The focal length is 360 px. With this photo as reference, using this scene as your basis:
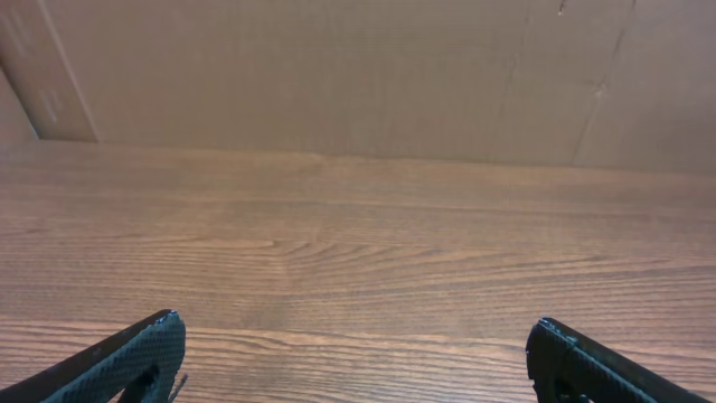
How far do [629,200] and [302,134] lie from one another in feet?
1.64

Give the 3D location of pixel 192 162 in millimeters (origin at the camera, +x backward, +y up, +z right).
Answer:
(-557, 61, -255)

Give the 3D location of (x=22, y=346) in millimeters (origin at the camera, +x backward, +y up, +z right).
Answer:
(-271, -108, -253)

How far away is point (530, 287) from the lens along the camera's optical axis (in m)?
0.35

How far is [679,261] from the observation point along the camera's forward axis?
1.319 ft

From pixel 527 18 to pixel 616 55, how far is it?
0.495ft

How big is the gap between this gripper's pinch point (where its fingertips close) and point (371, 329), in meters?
0.22

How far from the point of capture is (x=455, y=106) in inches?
22.26

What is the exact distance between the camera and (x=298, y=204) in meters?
0.47

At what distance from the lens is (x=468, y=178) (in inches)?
21.90

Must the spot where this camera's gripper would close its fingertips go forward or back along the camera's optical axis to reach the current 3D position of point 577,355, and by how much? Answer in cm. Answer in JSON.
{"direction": "back", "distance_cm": 2.0}

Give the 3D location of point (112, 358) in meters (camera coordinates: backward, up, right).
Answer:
(-0.068, -0.030, -0.047)

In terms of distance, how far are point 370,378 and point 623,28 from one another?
0.57 meters

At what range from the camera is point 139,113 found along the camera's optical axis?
1.887 ft

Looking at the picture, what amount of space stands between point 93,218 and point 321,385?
343mm

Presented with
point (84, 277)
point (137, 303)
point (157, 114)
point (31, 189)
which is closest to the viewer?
point (137, 303)

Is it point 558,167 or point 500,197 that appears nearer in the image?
point 500,197

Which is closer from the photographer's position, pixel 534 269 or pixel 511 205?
pixel 534 269

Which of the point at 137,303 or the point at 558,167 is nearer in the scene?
the point at 137,303

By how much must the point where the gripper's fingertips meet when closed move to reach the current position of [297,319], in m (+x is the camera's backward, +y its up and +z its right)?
(-0.211, -0.065, -0.051)

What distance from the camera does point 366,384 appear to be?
25.9 cm

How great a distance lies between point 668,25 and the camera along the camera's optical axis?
0.50m

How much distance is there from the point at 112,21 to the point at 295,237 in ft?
1.36

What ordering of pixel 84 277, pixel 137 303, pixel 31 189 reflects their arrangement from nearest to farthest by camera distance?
pixel 137 303
pixel 84 277
pixel 31 189

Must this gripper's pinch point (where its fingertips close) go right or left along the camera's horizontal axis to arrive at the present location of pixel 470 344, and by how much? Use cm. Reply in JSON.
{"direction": "right", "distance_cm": 9.1}

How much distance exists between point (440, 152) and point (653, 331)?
373mm

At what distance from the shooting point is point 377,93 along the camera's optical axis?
0.55 metres
